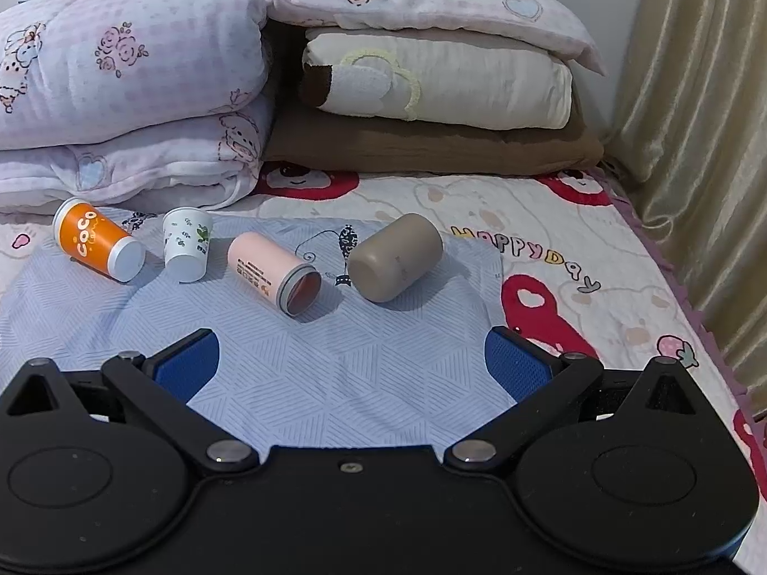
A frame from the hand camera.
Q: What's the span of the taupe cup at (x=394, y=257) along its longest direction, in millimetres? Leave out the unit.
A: 122
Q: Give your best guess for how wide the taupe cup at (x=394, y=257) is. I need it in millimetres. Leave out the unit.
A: 76
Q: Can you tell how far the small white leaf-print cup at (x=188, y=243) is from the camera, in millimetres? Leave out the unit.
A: 488
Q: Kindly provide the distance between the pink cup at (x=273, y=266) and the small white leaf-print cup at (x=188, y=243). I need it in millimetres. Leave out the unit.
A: 121
